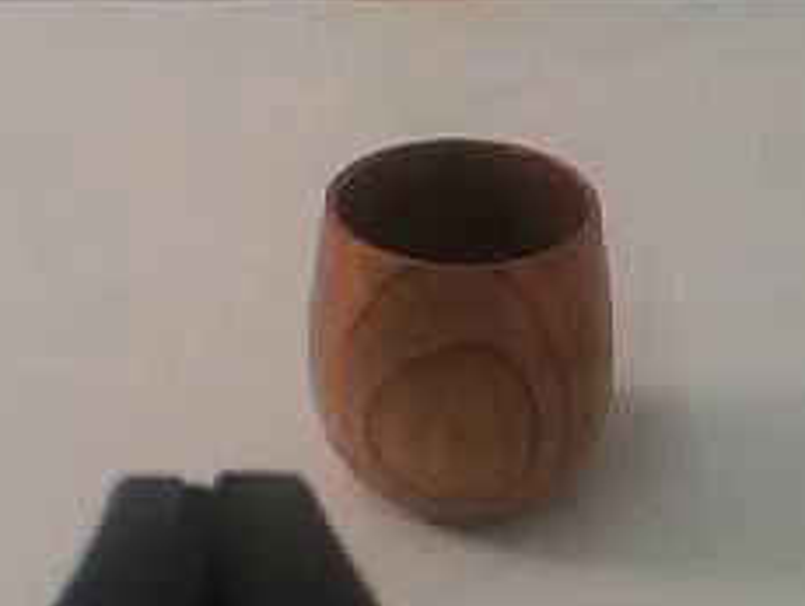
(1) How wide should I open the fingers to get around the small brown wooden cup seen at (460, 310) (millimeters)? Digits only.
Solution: 72
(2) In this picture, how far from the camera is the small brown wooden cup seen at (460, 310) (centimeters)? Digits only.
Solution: 39.5
